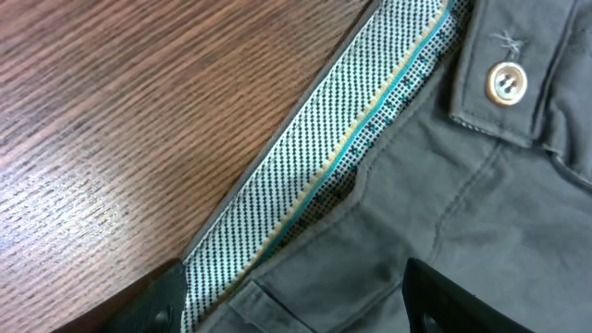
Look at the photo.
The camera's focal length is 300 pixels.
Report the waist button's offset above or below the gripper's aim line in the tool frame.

52 millimetres up

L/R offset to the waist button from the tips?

76 millimetres to the right

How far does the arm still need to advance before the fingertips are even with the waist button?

Roughly 39 millimetres

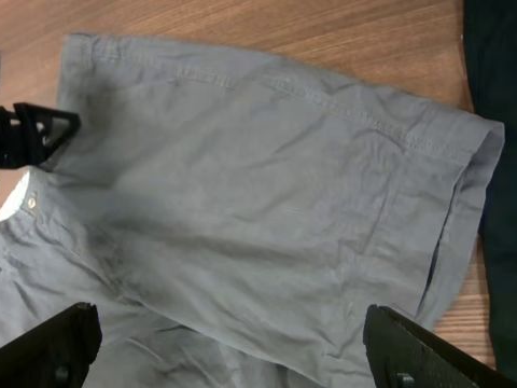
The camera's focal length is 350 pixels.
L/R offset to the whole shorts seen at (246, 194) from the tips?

14 millimetres to the right

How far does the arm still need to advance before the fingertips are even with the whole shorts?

Roughly 268 millimetres

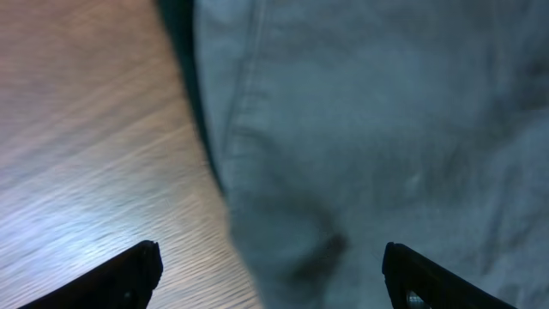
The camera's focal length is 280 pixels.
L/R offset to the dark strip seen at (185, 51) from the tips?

45 millimetres to the left

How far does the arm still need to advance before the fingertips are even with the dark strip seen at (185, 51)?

Roughly 79 millimetres

